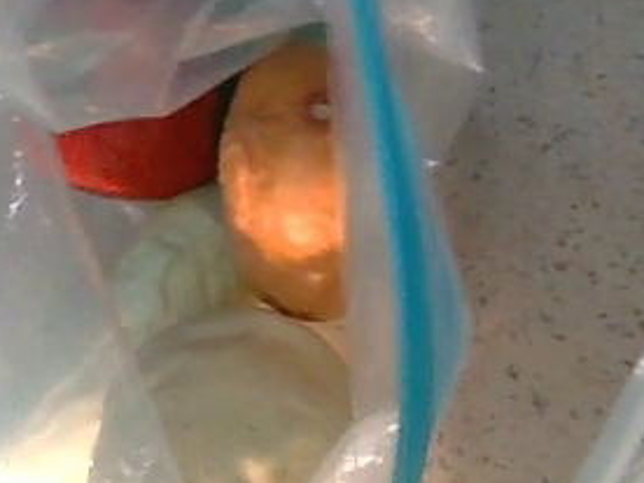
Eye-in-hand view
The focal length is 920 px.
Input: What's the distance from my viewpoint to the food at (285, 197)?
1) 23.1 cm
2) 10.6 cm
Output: 1
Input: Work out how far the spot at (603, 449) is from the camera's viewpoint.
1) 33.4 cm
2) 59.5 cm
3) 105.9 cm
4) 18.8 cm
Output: 4
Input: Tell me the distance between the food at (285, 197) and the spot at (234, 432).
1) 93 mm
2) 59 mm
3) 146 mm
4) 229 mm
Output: 2
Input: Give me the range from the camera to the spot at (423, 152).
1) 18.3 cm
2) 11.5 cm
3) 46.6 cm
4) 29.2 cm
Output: 4
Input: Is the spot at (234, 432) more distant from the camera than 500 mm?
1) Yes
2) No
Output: 2
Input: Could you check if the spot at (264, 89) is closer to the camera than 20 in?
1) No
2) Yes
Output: 2
